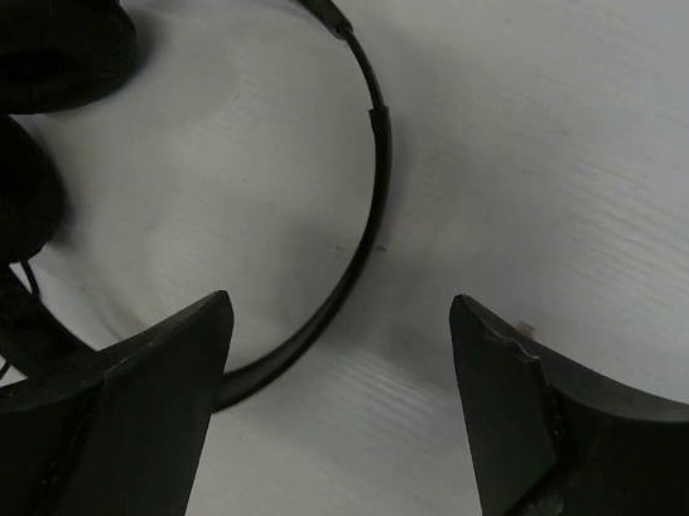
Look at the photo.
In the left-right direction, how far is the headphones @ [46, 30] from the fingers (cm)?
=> 8.6 centimetres to the left
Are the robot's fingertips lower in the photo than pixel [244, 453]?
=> no
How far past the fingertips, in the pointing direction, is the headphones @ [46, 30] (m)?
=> 0.058 metres
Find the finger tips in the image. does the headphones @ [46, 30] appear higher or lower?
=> higher
